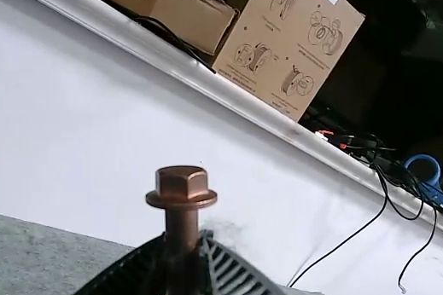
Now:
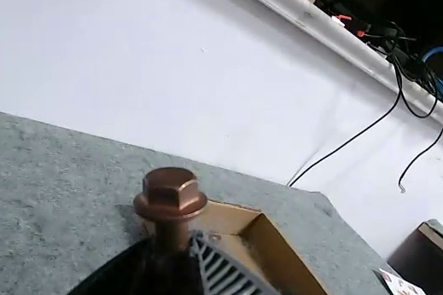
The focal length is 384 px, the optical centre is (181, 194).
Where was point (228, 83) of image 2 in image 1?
[225, 190]
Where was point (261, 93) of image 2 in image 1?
[256, 198]
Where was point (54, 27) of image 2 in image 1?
[69, 145]
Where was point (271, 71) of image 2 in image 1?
[264, 178]
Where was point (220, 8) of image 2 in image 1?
[216, 127]
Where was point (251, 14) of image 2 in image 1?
[243, 131]
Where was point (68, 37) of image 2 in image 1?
[81, 153]
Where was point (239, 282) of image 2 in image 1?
on the gripper
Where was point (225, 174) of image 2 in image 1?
hidden
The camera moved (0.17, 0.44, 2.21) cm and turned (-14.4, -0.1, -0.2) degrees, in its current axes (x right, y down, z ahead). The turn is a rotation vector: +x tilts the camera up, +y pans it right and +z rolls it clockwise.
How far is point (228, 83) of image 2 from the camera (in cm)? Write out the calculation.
Match in image 1: (225, 190)
Lens distortion: small
With the camera's turn undone = (225, 190) rotated by (14.4, 0.1, 0.2) degrees = (227, 91)
Disparity in y = 91 - 83 = 8 px, too small to triangulate
Estimated depth ≈ 53.3 cm
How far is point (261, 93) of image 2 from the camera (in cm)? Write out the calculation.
Match in image 1: (256, 198)
Lens distortion: small
With the camera's turn undone = (256, 198) rotated by (14.4, 0.1, 0.2) degrees = (259, 100)
Disparity in y = 100 - 93 = 7 px, too small to triangulate
Estimated depth ≈ 56.8 cm
